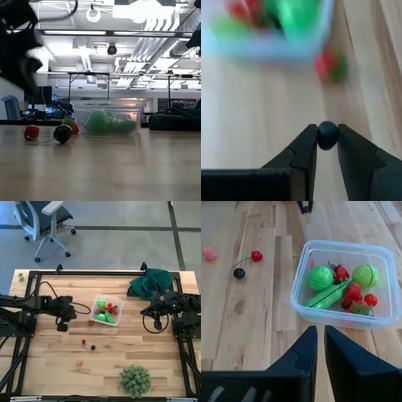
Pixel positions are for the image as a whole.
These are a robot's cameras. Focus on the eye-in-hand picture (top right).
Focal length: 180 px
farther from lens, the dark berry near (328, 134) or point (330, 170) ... point (330, 170)
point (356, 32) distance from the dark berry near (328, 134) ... 16.4 centimetres
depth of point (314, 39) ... 21.4 centimetres
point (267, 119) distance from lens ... 20.8 centimetres
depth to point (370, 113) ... 18.3 centimetres
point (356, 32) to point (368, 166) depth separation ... 15.3 centimetres
